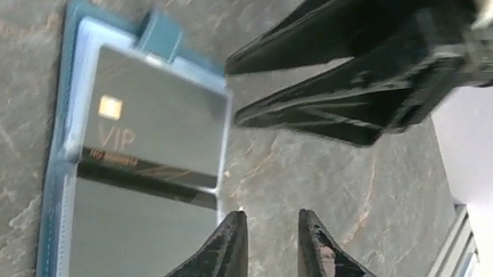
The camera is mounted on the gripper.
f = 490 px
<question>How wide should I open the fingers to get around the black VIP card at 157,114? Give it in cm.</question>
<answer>6 cm</answer>
